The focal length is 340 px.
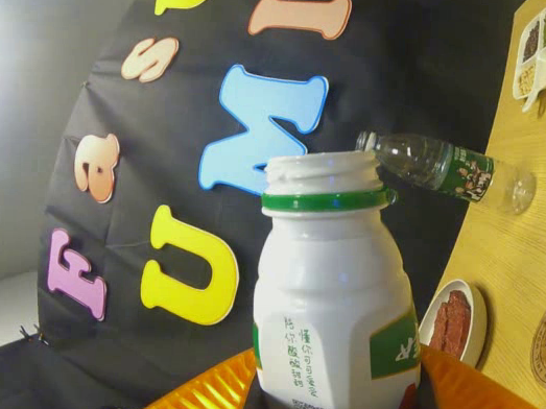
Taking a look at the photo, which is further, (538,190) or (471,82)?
(471,82)

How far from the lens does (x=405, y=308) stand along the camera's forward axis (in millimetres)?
89

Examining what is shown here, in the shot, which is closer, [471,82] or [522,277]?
[522,277]

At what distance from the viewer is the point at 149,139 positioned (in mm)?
961

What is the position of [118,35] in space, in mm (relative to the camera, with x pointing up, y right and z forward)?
(717, -630, 1061)

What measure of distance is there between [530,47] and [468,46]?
301mm

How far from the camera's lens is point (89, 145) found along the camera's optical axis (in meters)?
1.075

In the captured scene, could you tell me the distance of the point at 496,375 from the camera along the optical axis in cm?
22.4

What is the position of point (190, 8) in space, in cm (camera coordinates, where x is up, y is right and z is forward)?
(72.0, -31.0, 92.8)

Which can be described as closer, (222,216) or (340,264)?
(340,264)

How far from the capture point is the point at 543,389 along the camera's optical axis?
5.68 inches

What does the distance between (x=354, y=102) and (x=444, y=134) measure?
0.221 metres

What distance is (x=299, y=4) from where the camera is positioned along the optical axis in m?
0.772

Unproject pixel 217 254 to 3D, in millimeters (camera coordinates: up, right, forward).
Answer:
(-142, -144, 860)

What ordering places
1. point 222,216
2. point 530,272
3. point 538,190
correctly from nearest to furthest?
point 530,272 < point 538,190 < point 222,216

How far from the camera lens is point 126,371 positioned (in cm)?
93.2

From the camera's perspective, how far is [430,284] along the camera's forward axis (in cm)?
67.1

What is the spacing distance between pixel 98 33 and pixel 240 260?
1142 mm

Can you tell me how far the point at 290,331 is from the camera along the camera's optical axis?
8.8 centimetres

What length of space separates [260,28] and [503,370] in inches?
38.26

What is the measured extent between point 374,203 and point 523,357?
24.3 cm

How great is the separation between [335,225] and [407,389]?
6.7 cm

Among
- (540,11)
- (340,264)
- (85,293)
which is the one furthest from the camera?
(85,293)
